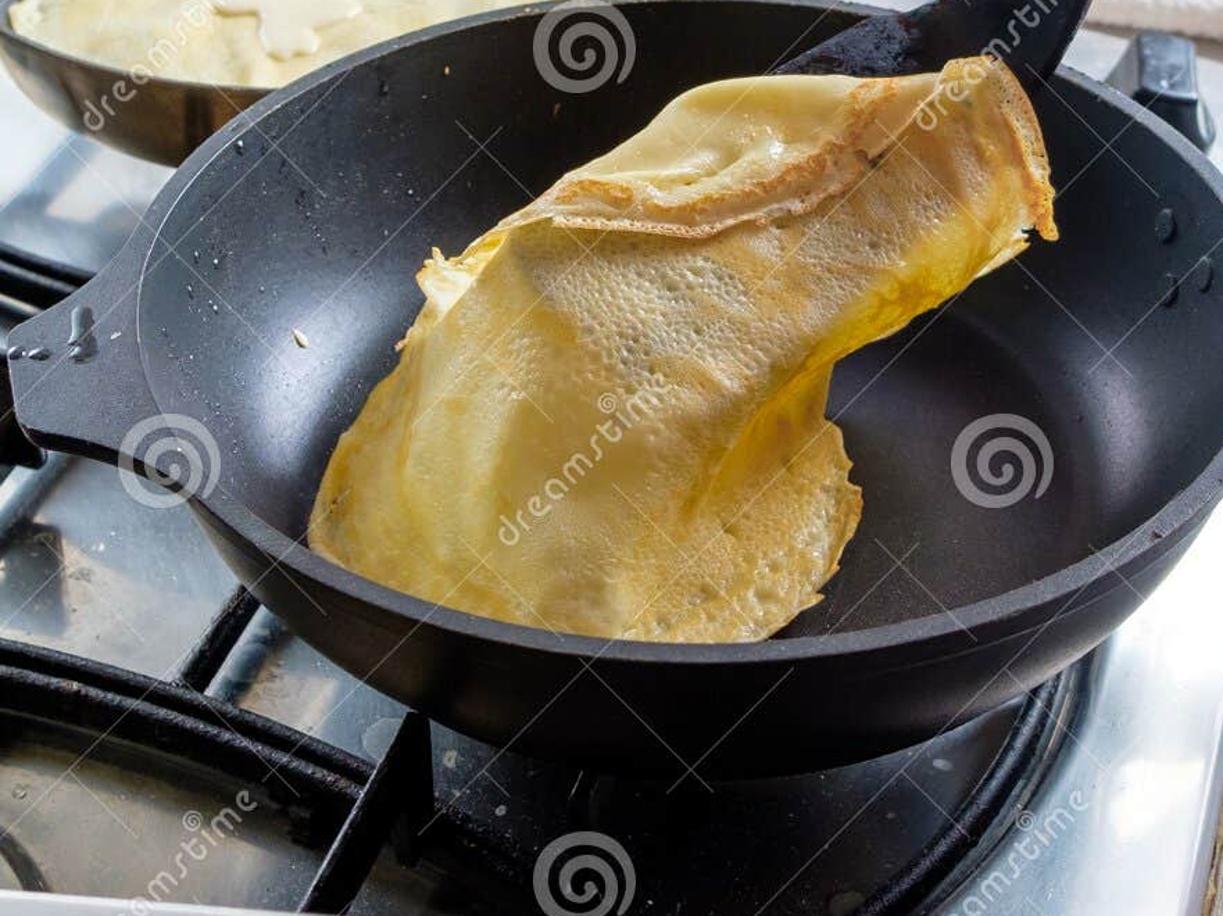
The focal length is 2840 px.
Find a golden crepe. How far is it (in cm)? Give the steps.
Pixel: (676, 360)
Edges: (396, 586), (1016, 86)
Span in pixels = sqrt((1016 - 396)^2 + (586 - 86)^2) = 796 px
True span ≈ 17.1 cm
Depth = focal length * true span / span in pixels = 2840 * 17.1 / 796 = 61.0 cm
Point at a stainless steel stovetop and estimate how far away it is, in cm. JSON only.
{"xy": [288, 737], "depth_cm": 59.0}
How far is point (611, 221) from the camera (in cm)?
60.7
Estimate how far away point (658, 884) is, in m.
0.58
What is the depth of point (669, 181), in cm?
62.1
